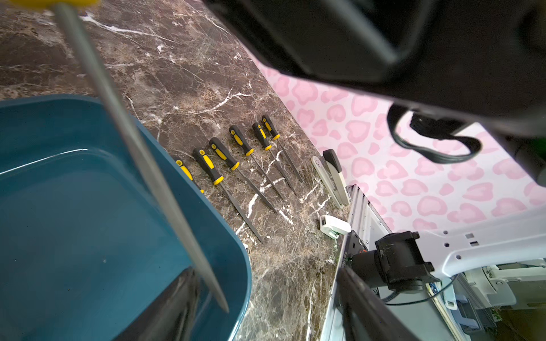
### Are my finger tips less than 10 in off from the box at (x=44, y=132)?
yes

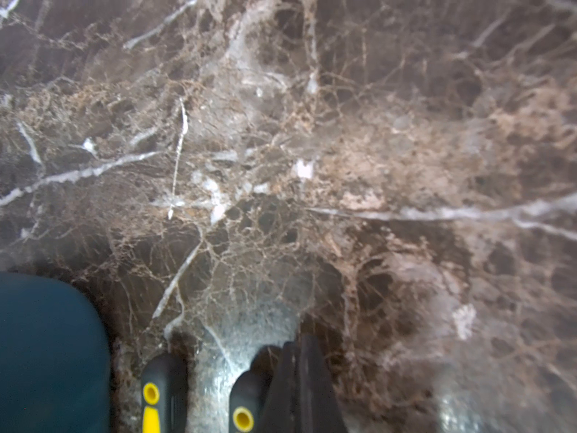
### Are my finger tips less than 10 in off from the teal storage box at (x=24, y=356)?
yes

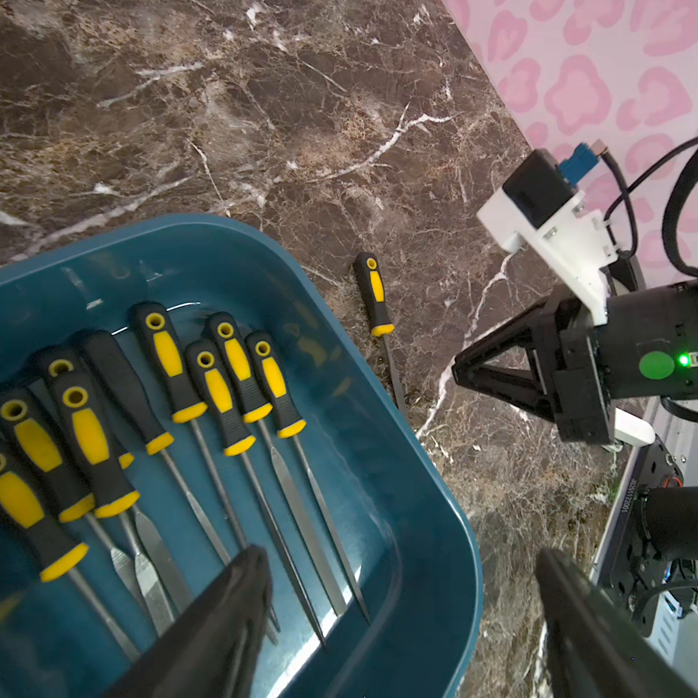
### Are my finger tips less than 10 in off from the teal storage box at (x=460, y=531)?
yes

